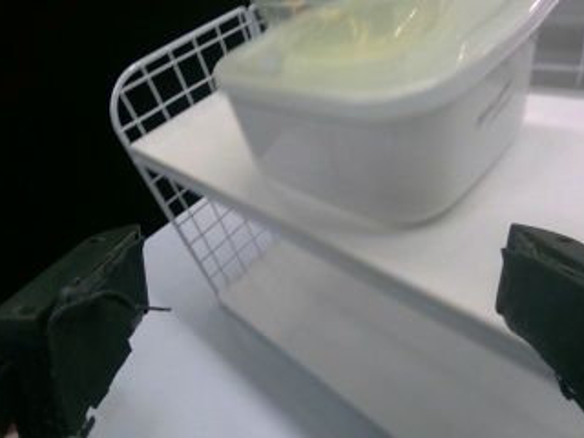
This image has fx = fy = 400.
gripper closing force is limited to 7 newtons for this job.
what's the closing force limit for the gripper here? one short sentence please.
the closing force limit is 7 newtons.
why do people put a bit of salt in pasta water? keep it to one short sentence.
it seasons the pasta while it cooks.
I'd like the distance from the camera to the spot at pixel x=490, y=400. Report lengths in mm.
280mm
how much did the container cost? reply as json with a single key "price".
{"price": "can't tell from the photo"}
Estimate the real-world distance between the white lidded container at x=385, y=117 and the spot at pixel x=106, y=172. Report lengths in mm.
1167mm
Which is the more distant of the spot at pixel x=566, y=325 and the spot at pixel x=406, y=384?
the spot at pixel x=406, y=384
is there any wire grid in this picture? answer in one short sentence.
yes, there's a white wire grid in view.
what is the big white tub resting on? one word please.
shelf
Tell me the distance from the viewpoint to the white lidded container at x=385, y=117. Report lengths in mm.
129mm
